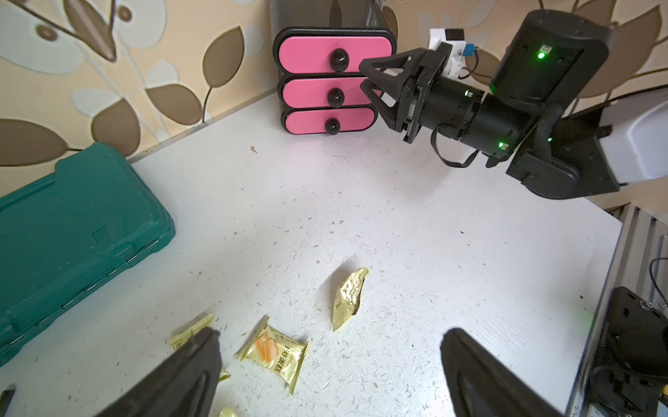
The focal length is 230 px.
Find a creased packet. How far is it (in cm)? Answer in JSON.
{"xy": [349, 297], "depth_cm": 30.9}
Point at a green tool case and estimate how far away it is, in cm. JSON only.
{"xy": [80, 231], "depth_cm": 29.2}
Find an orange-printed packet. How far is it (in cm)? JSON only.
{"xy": [273, 352], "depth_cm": 28.1}
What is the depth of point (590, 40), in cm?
18.1
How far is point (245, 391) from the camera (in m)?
0.276
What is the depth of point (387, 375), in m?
0.298
